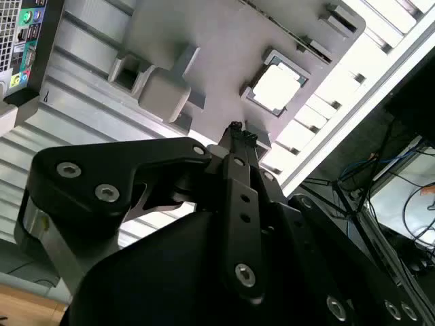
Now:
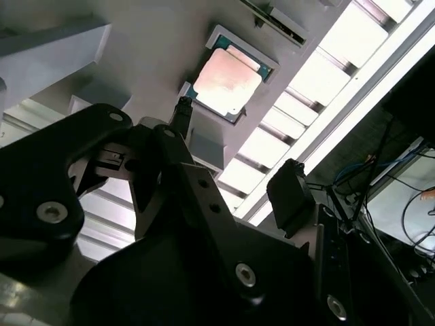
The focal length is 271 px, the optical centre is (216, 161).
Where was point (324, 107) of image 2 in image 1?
[340, 105]
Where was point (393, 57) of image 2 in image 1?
[389, 70]
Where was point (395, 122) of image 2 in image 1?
[396, 123]
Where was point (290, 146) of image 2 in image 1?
[315, 134]
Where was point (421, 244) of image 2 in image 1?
[421, 238]
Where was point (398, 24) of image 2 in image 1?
[393, 48]
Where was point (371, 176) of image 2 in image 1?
[373, 172]
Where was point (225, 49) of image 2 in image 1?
[277, 65]
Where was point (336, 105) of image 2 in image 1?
[349, 104]
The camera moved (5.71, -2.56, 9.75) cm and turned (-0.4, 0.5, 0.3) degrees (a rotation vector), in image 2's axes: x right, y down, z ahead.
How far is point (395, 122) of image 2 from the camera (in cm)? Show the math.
Match in image 1: (396, 123)
Lens distortion: small
With the camera's turn undone = (396, 123) rotated by (0.4, -0.5, -0.3) degrees = (393, 120)
Shift in x = 393 − 395 = -2 px, too small to triangulate
Depth by eye ≈ 114.6 cm
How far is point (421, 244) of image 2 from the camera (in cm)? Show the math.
Match in image 1: (421, 238)
Lens distortion: small
With the camera's turn undone = (421, 238) rotated by (0.4, -0.5, -0.3) degrees = (417, 234)
Shift in y = 234 − 244 = -10 px
Pixels from centre = 234 − 161 = 73 px
Depth = (focal length × move down − pixels from centre × move ahead) / shift = (271 × (-2.56) − 73 × 9.75) / (-10) = (-693.76 − 711.75) / (-10) = -1405.51 / (-10) = 140.6 cm
